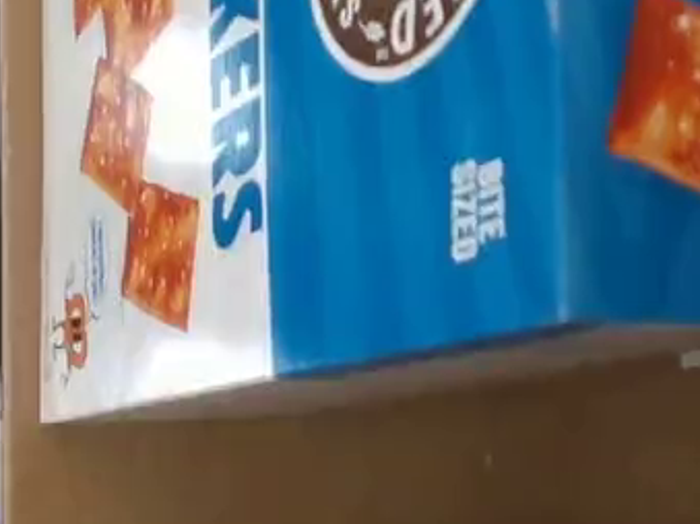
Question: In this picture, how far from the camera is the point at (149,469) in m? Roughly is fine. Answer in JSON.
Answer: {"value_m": 0.34}

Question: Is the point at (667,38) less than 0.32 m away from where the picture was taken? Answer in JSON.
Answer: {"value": true}

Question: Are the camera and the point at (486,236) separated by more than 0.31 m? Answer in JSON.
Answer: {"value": false}

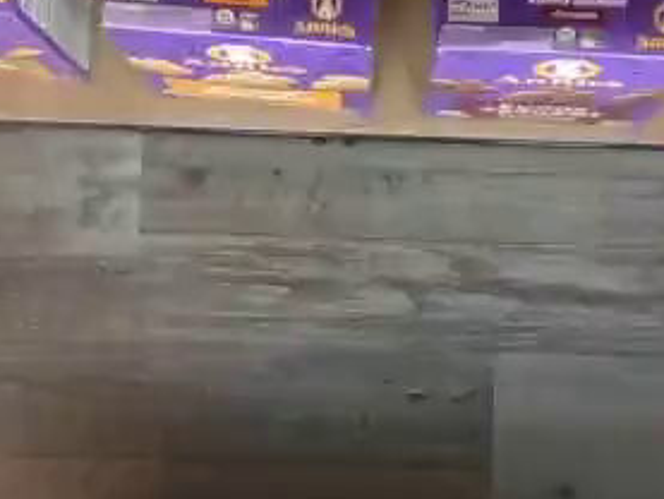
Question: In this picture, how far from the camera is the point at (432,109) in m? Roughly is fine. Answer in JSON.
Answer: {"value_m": 0.89}

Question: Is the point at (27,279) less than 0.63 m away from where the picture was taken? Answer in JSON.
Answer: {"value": false}

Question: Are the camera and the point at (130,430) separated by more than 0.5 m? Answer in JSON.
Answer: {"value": true}

